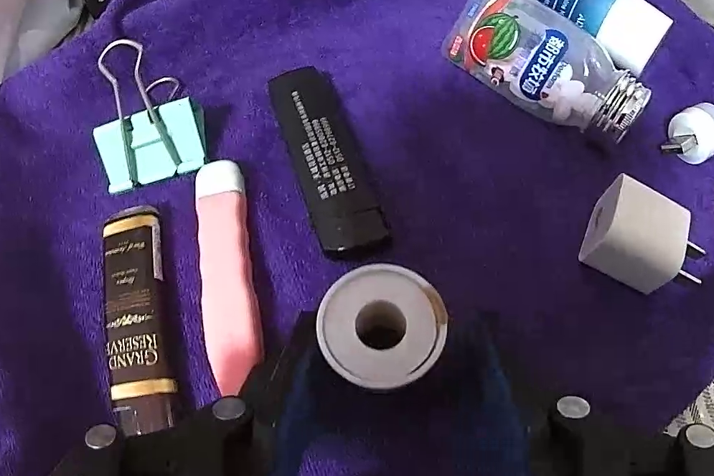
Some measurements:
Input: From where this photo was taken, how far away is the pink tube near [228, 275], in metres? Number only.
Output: 0.121
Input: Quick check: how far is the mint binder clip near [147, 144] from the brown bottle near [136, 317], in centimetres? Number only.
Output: 6.3
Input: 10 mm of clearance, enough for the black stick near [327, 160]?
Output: nope
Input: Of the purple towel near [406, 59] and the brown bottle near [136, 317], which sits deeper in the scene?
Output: purple towel
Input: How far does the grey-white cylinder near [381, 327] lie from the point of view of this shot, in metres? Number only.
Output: 0.108
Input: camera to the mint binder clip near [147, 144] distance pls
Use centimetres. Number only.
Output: 14.0
